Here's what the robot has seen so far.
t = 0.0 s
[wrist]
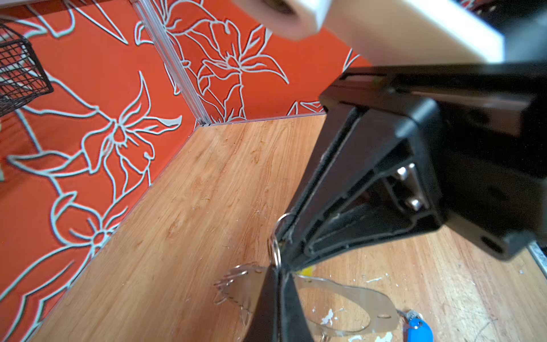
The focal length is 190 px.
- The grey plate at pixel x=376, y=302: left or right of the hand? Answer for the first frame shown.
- Right
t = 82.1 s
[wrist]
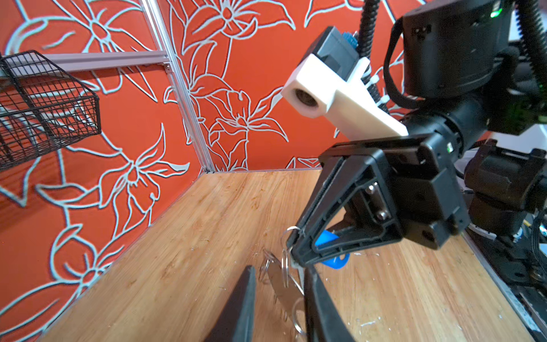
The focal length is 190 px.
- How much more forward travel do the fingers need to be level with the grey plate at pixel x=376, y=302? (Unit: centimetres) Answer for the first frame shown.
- Roughly 7.7 centimeters
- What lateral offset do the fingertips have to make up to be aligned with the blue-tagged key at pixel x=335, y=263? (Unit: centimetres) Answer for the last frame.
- 4.5 centimeters to the right
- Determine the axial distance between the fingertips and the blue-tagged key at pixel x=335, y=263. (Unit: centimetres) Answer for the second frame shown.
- Roughly 3.6 centimeters
